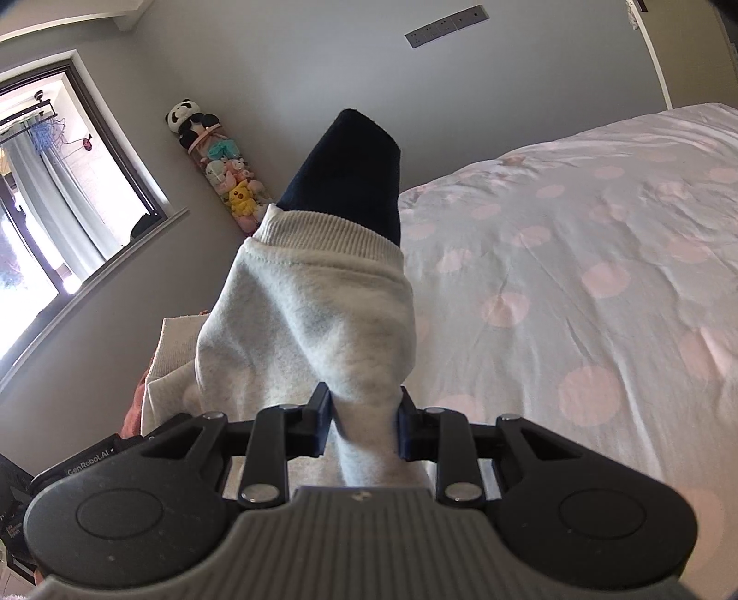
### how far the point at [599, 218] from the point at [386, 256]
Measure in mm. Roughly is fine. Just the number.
522

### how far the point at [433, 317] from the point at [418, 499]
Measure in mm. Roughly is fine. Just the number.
465

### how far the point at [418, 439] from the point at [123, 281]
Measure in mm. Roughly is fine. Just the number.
1675

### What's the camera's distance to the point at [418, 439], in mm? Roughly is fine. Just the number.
93

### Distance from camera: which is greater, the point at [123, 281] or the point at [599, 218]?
point at [123, 281]

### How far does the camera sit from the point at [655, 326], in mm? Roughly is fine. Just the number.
279

